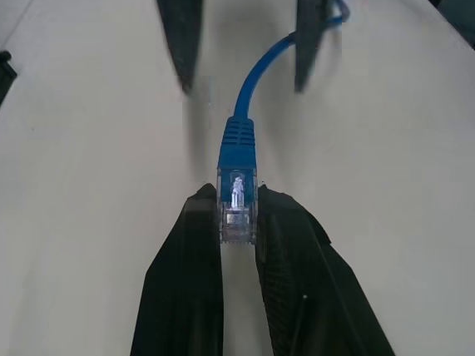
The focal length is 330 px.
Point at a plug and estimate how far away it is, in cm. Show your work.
Position in the image: (237, 162)
Edges: (217, 180), (256, 180)
Apparent size = 256 − 217 = 39 px
Actual size ≈ 1.1 cm
Distance = focal length × actual size ÷ apparent size = 330 × 1.1 ÷ 39 = 9.3 cm
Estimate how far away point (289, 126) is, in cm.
18.6
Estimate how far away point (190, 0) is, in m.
0.12
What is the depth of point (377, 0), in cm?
23.7
